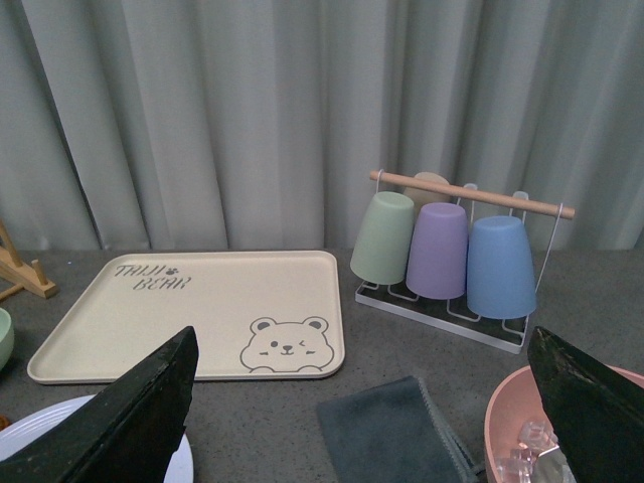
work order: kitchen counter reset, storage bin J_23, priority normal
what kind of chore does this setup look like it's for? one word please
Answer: tidying
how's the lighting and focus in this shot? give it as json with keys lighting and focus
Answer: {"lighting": "soft and even", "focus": "mostly sharp"}
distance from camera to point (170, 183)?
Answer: Approximately 64.7 cm.
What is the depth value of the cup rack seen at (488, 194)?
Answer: Approximately 49.2 cm.
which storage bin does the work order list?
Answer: bin J_23
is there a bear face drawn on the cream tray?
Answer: yes, there's a winking bear face on it.
